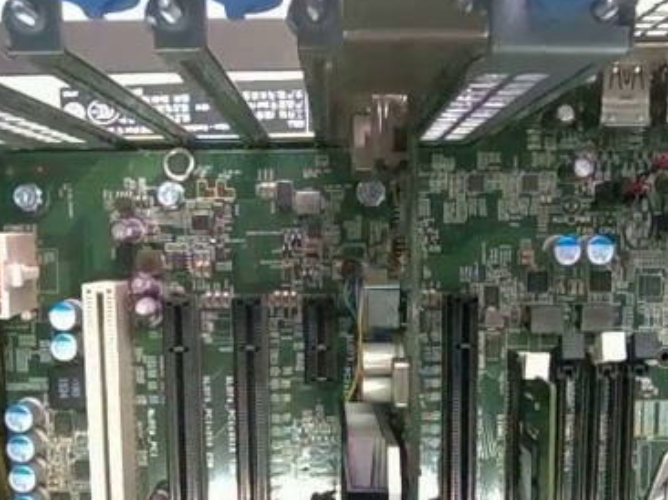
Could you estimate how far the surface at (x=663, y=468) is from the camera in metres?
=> The camera is 0.211 m from the surface at (x=663, y=468).
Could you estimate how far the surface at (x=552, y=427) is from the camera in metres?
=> The camera is 0.203 m from the surface at (x=552, y=427).
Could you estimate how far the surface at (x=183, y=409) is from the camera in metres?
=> The camera is 0.211 m from the surface at (x=183, y=409).
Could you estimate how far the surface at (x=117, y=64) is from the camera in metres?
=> The camera is 0.119 m from the surface at (x=117, y=64).
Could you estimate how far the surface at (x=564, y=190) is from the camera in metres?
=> The camera is 0.211 m from the surface at (x=564, y=190).
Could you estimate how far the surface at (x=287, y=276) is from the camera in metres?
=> The camera is 0.212 m from the surface at (x=287, y=276).
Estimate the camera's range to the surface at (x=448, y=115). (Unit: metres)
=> Roughly 0.160 m.
